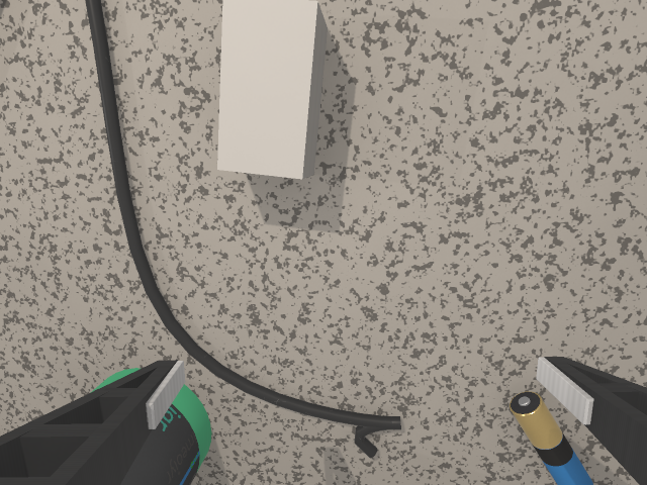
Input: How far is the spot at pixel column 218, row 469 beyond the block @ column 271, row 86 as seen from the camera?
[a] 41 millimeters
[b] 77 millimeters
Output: b
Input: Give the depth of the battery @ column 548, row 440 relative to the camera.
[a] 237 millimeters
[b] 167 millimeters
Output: b
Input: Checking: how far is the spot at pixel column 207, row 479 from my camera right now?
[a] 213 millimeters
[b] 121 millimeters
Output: a
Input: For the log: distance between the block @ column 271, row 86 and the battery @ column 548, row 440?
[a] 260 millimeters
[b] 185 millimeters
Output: b
